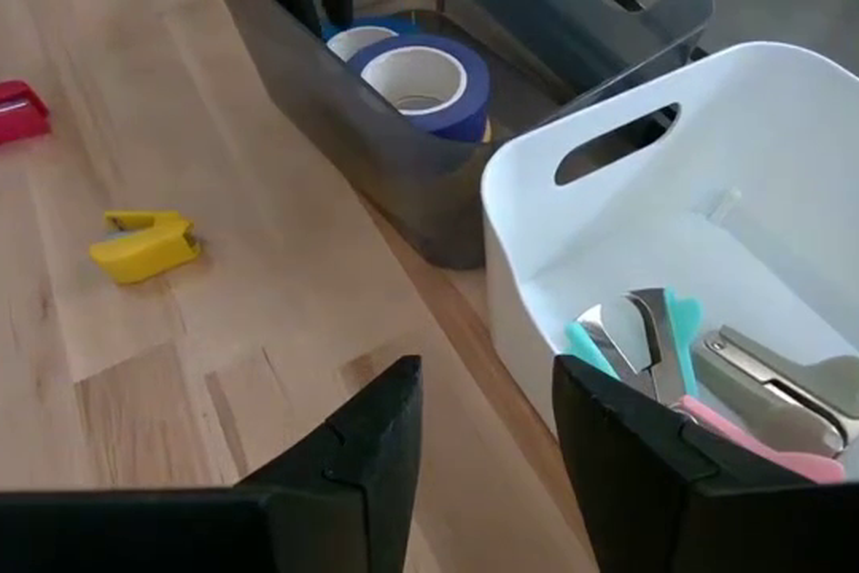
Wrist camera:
- Is it wrong to say the purple tape roll isn't to the right of the yellow stapler?
A. no B. yes
- B.
- Suppose another picture is butted against this photo's left edge. Is the yellow stapler nearer that shared border than the opposite edge?
A. yes B. no
- A.
- Turn this picture through a full turn: is the white bin at (770, 214) then on the left or right of it?
A. right B. left
- A.
